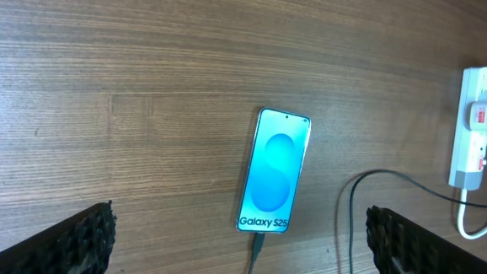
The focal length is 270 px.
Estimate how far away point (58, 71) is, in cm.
24.1
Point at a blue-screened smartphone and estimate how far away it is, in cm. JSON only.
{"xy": [282, 131], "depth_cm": 32.4}
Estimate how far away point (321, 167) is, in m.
0.36
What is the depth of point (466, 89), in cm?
44.9
